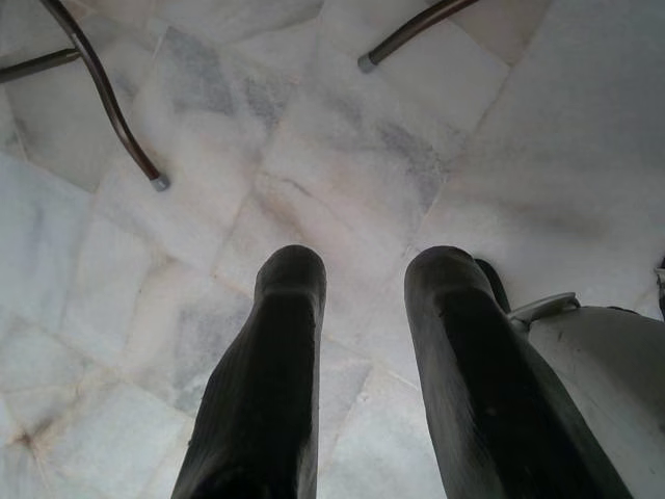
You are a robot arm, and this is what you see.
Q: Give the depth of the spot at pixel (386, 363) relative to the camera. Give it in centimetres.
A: Approx. 65.9 centimetres.
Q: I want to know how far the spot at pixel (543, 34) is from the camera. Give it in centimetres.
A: Approx. 60.0 centimetres.
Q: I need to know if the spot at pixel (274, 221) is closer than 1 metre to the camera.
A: Yes.
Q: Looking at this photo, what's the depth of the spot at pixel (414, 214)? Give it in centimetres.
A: Approx. 63.9 centimetres.
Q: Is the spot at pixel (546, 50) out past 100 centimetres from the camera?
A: No.
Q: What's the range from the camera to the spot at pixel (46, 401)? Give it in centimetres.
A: Approx. 80.6 centimetres.
